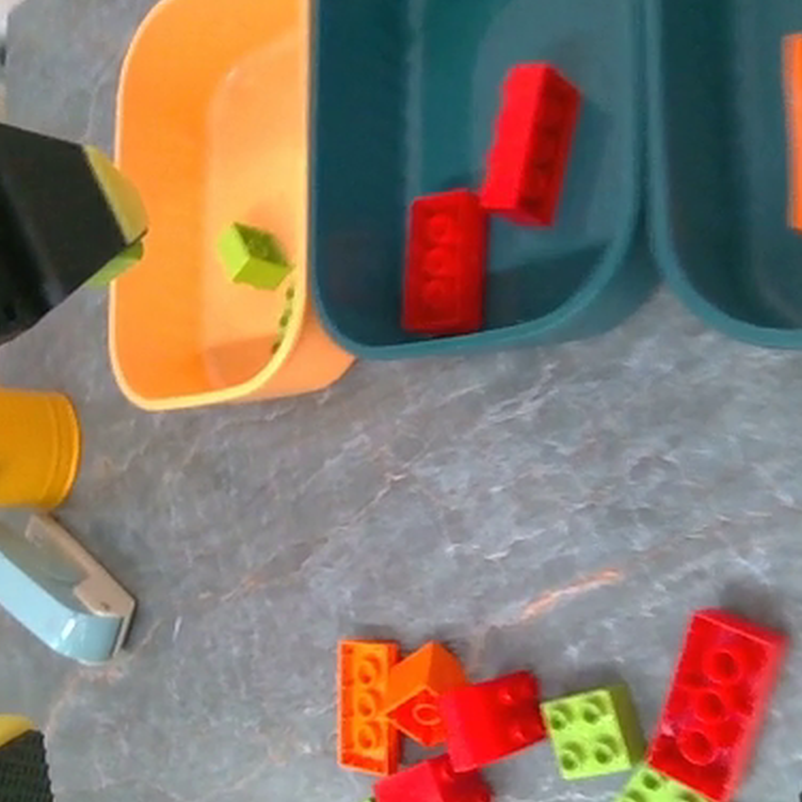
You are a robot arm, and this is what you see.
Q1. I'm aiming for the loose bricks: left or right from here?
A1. Right

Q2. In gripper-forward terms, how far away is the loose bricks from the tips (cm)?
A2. 16.5 cm

